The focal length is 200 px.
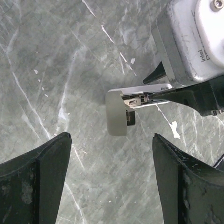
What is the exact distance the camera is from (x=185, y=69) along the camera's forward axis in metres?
0.095

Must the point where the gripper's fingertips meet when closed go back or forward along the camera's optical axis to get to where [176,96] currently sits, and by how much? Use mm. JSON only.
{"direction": "forward", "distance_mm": 55}

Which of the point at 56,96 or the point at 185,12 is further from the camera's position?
the point at 56,96

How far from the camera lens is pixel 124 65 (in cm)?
27.9

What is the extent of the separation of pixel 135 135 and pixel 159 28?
21.4 centimetres

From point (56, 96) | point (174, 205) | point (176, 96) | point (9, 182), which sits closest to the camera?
point (9, 182)

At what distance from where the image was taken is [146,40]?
0.287 m

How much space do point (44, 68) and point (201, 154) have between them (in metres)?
0.297

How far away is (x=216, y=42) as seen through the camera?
89 millimetres

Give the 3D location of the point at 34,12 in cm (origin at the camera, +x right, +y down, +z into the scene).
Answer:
(-8.7, -11.3, 23.1)

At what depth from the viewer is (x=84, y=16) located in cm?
25.1

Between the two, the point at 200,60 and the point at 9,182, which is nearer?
the point at 9,182

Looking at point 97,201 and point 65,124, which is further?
point 97,201

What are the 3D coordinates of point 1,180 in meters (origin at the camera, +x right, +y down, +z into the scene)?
(-0.035, 0.022, 0.065)

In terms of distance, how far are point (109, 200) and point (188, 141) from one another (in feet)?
0.540

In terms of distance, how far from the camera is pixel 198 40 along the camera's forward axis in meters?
0.092

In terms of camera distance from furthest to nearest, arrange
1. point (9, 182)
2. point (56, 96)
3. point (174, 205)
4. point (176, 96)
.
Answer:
point (56, 96), point (176, 96), point (174, 205), point (9, 182)

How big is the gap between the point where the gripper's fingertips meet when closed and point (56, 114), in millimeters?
127

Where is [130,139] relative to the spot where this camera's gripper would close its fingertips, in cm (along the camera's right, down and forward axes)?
(2.7, 2.3, 14.9)

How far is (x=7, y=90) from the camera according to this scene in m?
0.232

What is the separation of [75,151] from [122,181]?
90 millimetres

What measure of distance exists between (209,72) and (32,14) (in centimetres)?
21.4

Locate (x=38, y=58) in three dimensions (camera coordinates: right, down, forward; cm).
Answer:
(-8.5, -6.3, 23.9)

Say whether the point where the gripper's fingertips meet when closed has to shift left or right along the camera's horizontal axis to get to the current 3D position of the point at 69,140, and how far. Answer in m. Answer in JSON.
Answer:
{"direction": "left", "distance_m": 0.030}

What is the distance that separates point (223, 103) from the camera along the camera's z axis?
96 millimetres

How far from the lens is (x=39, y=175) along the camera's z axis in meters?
0.092
